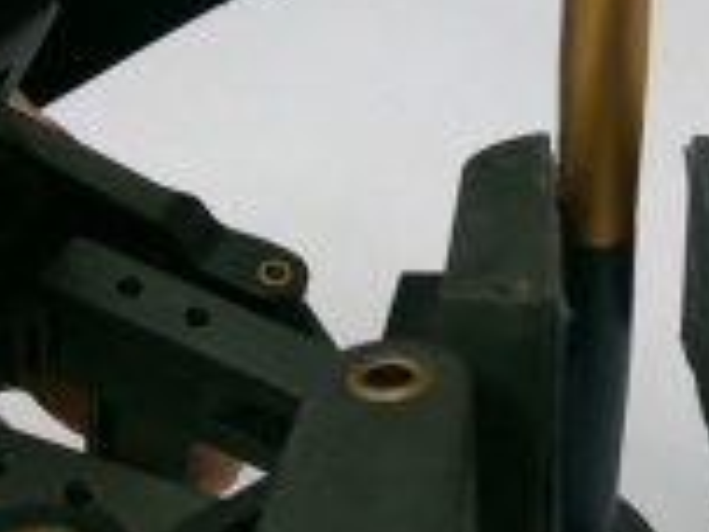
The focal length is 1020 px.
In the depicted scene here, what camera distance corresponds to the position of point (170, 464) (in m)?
0.161

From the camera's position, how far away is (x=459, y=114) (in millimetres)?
395

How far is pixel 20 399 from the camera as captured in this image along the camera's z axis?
346mm

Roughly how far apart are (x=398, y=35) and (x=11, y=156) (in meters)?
0.324

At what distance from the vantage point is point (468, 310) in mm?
73

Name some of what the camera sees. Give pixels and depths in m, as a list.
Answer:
- makeup brush (608, 67): 0.091 m

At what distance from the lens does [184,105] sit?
1.544 feet

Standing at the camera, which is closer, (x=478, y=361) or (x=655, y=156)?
(x=478, y=361)

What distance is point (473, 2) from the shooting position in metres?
0.454

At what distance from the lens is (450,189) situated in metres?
0.364

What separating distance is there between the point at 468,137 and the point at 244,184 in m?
0.091

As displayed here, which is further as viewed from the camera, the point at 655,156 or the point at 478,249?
the point at 655,156

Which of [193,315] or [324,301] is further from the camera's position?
[324,301]

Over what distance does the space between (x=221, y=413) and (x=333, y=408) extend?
0.085 m

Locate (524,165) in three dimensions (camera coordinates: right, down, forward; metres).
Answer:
(0.016, -0.009, 0.092)

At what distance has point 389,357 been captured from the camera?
0.072 meters

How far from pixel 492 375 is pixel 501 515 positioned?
0.011m

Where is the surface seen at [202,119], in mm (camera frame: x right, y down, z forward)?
(-64, -65, 457)
